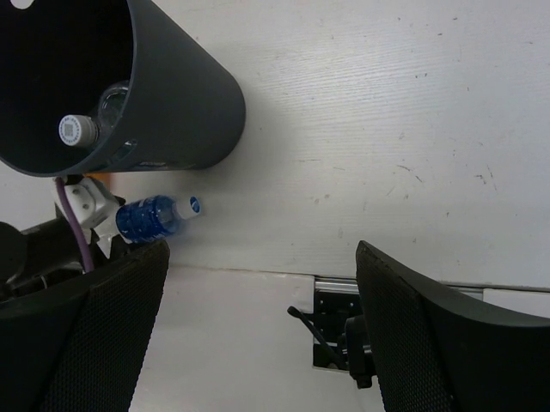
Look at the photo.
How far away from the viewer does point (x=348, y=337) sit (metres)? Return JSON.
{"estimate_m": 0.321}
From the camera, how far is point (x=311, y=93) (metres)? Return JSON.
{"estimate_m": 0.445}
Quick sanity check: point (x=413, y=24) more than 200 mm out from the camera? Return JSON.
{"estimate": true}
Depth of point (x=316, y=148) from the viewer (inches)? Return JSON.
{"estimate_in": 17.7}
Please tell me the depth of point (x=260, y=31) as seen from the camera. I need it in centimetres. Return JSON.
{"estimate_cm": 46.0}
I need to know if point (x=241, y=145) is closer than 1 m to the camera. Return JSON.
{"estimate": true}
